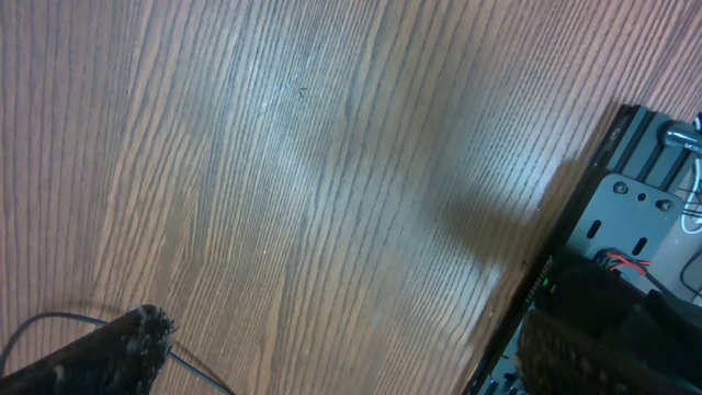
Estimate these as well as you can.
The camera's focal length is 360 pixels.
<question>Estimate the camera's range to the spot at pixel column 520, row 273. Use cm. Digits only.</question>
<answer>28.0</answer>
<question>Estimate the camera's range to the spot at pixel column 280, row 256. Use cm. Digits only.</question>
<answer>31.8</answer>
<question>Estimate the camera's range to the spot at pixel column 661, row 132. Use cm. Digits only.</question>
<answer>26.0</answer>
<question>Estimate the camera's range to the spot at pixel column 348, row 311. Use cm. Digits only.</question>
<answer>33.0</answer>
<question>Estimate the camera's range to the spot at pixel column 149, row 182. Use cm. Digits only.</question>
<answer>30.2</answer>
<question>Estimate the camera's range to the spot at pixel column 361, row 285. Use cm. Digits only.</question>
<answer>32.3</answer>
